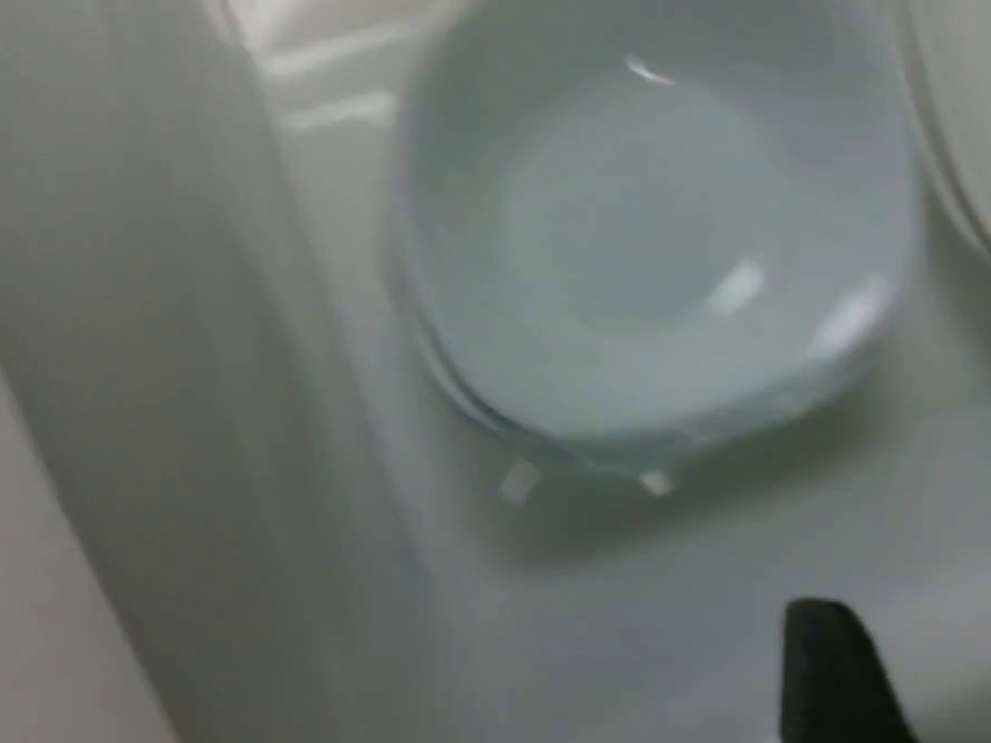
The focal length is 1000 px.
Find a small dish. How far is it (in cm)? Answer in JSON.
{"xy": [660, 184], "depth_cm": 26.7}
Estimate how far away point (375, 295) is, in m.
0.278
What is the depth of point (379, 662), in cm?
27.4
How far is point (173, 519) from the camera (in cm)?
26.6
